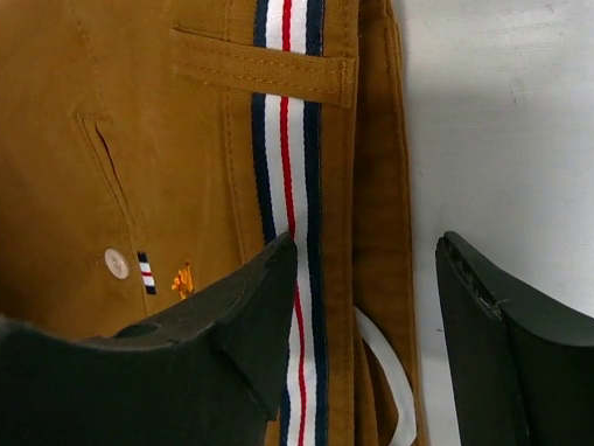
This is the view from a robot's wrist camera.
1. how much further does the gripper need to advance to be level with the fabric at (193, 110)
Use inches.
1.0 in
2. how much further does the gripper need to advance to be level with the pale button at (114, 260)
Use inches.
1.0 in
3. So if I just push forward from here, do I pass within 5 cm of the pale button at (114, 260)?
Nope
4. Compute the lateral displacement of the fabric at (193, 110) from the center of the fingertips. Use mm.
49 mm to the left
